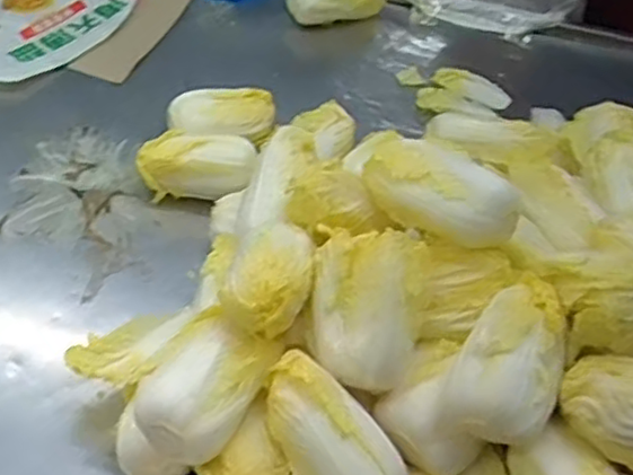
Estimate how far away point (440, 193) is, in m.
0.619
